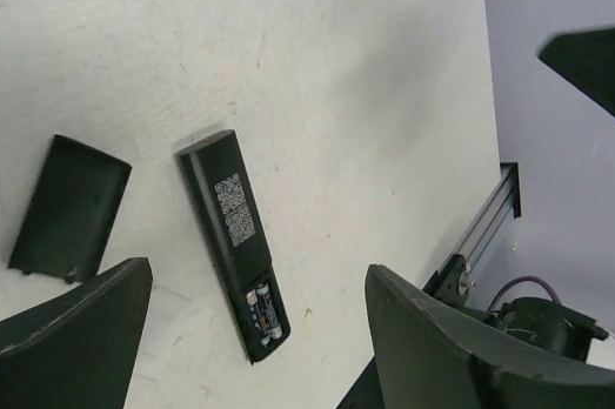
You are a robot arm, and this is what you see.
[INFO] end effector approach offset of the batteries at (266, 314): 0.063 m
